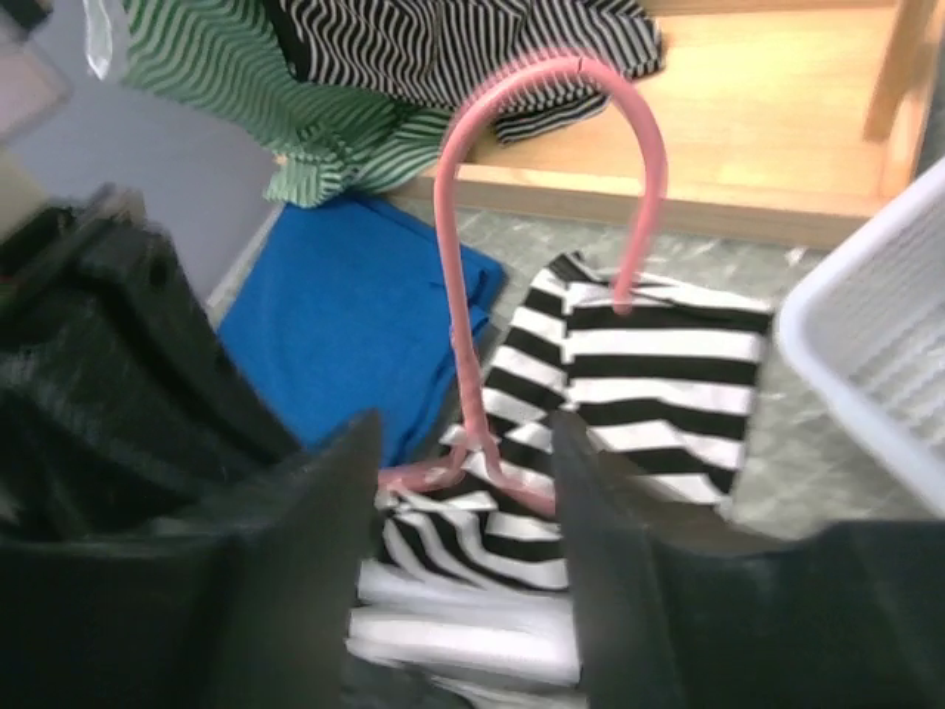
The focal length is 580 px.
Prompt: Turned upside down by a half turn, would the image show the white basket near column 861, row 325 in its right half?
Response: no

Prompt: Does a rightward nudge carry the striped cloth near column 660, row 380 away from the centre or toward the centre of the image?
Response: away from the centre

